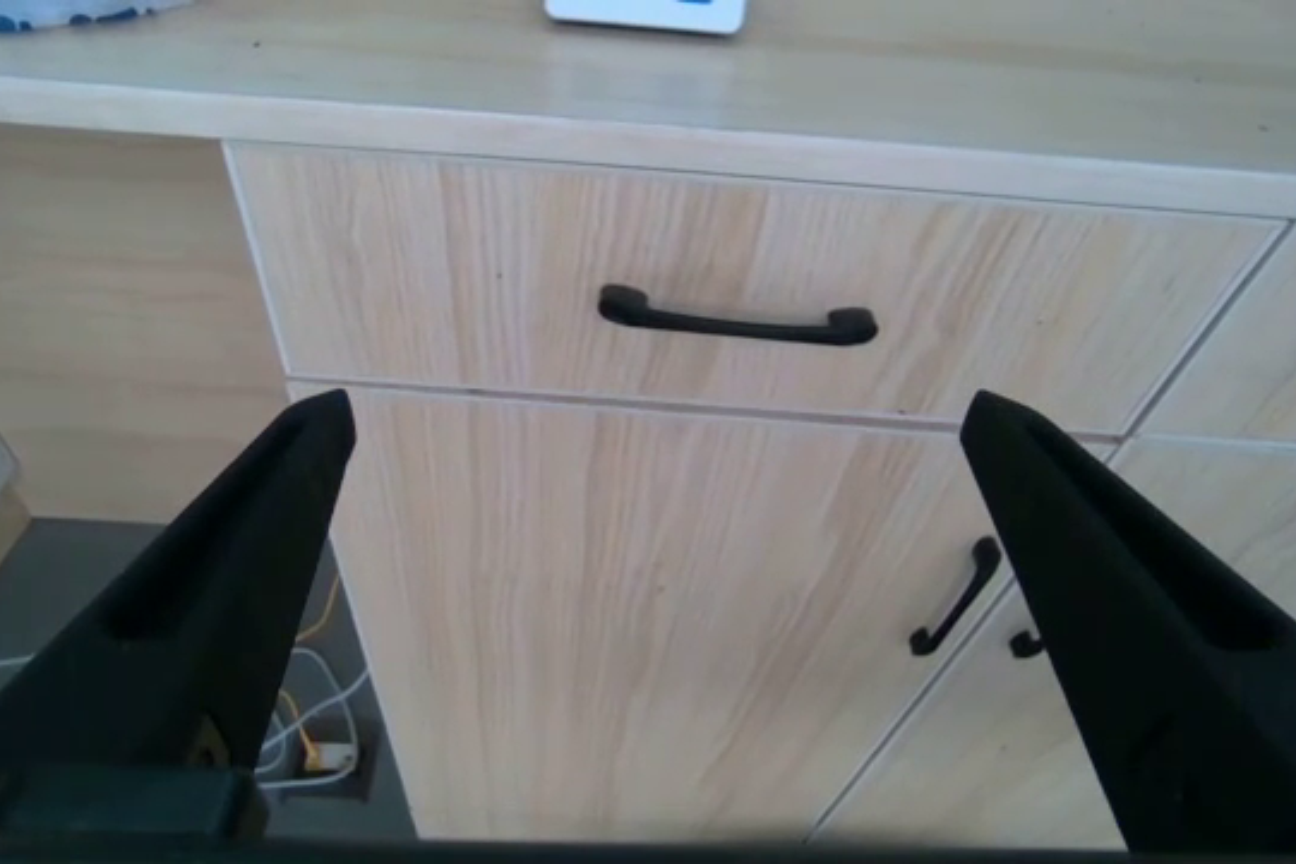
Operator: Give the 3D coordinates of the black handle relative to the camera origin, in millimeters, with the axis convention x right, y forward, z up.
Robot: [63, 372, 61]
